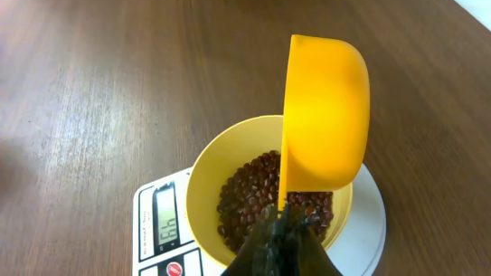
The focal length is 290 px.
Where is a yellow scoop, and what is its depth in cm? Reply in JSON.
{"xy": [325, 127], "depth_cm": 9.4}
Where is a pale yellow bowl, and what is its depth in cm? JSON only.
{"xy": [250, 138], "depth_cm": 25.3}
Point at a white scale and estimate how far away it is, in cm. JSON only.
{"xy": [168, 254], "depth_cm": 24.8}
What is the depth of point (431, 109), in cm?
33.4
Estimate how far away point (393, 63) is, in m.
0.383
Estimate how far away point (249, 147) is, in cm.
25.9
